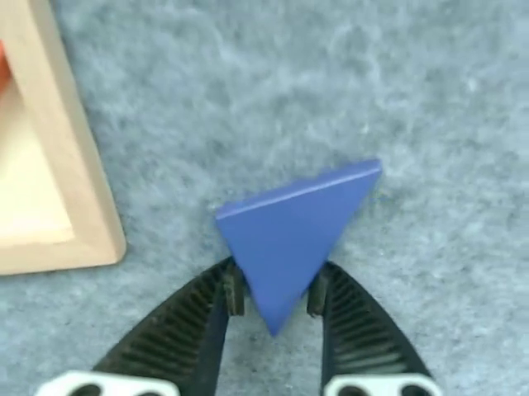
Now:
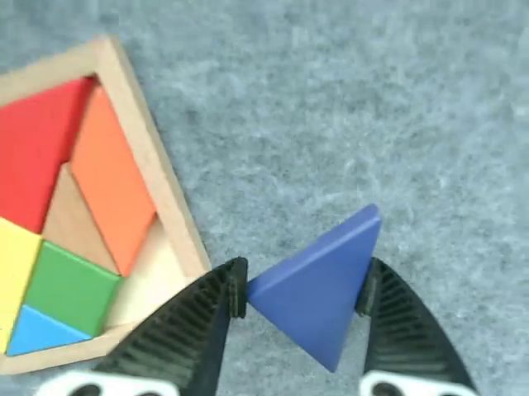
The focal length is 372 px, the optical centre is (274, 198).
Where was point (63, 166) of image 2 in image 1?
out of view
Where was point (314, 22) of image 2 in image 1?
out of view
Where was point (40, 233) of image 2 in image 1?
out of view
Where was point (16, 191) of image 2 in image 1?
out of view
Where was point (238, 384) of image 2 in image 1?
hidden
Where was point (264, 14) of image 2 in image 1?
out of view
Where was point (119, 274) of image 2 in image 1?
out of view
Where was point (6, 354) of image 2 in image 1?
out of view
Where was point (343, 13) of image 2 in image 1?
out of view
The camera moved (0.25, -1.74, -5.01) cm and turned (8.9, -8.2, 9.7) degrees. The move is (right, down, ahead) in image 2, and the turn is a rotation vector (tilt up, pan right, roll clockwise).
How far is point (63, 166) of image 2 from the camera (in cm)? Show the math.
Match in image 1: out of view, so can't triangulate
Depth ≈ 14.6 cm
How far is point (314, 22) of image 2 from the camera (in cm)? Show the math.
Match in image 1: out of view, so can't triangulate
Depth ≈ 13.1 cm
